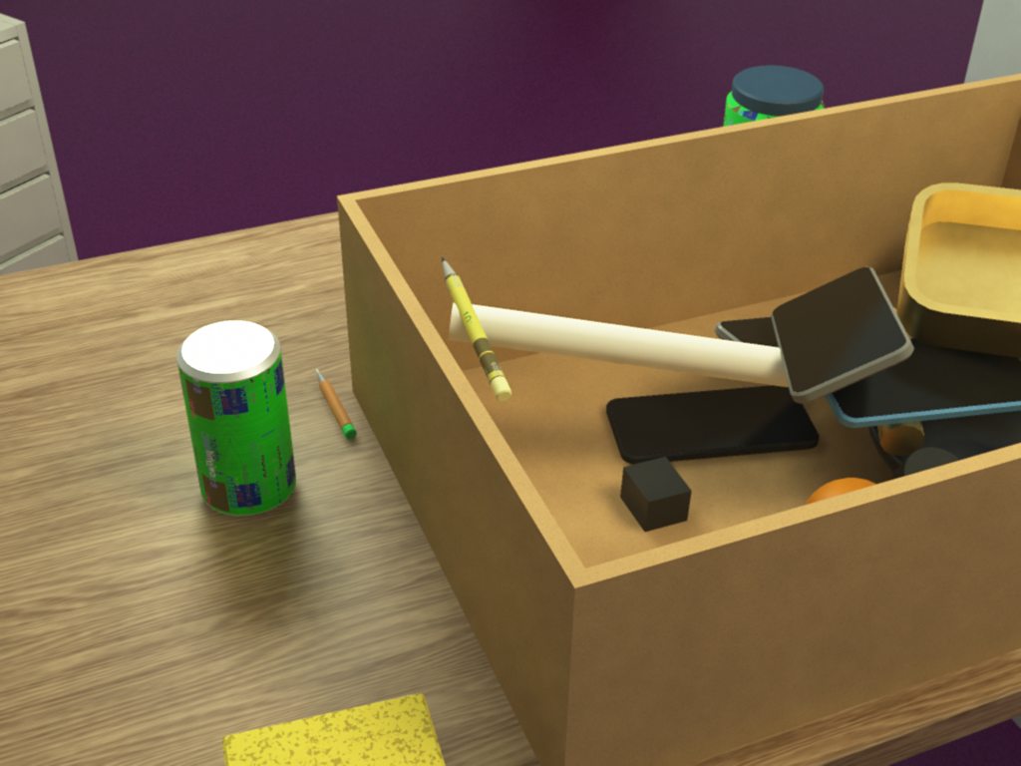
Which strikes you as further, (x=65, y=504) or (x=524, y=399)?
(x=524, y=399)

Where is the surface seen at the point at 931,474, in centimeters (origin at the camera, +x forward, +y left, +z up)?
(65.9, -21.7, -4.7)

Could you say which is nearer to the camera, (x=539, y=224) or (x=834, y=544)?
(x=834, y=544)

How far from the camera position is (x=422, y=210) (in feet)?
2.981

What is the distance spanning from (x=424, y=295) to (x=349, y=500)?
166mm

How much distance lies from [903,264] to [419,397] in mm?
347

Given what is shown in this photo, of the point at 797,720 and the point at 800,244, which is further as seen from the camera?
the point at 800,244

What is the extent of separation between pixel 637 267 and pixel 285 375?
29.0cm

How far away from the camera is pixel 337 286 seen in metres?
1.108

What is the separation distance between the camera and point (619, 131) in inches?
116.74

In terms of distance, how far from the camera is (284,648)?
78.2 cm

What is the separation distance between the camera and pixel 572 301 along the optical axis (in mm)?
1009

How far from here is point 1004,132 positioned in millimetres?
1084

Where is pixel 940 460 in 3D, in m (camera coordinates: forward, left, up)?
(0.812, -0.273, -0.049)

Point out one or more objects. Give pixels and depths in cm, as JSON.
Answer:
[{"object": "pen", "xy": [477, 334], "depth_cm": 81.5}, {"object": "block", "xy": [655, 494], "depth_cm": 85.2}]

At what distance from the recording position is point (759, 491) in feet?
2.943

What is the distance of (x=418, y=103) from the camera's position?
3.075 meters

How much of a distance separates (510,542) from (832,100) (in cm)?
267.5
